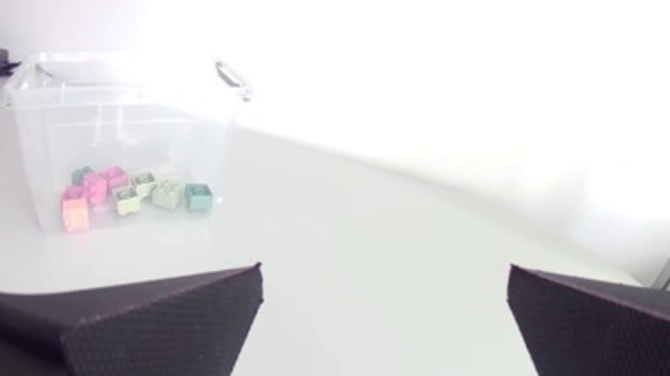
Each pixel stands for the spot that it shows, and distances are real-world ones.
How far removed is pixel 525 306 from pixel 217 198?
46.2cm

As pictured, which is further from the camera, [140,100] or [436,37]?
[436,37]

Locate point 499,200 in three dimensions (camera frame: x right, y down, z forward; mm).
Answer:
(333, 27, 761)

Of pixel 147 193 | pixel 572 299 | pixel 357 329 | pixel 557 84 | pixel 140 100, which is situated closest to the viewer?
pixel 572 299

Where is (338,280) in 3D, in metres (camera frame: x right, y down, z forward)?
(0.003, 0.106, 0.447)

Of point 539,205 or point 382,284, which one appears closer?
point 382,284

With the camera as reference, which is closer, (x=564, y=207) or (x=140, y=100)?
(x=140, y=100)

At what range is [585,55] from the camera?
605 mm

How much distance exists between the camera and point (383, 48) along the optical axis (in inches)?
26.79

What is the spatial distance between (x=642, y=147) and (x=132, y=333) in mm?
899

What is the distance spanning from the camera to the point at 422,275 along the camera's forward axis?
0.48m

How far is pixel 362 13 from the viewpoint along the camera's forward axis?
2.165 feet

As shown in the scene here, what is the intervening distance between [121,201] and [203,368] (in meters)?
0.41

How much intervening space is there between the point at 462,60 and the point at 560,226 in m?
0.42

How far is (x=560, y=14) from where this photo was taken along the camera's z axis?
586 mm

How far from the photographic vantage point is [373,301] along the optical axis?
0.42 meters

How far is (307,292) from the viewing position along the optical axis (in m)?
0.42

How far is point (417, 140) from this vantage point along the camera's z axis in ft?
2.44

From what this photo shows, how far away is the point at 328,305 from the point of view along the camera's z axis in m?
0.41

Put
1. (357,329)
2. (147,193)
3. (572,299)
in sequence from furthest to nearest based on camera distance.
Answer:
(147,193), (357,329), (572,299)

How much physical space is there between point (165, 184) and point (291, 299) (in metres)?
0.19

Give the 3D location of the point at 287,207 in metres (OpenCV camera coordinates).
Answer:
(-0.067, 0.027, 0.562)

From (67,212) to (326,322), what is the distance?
0.32 m
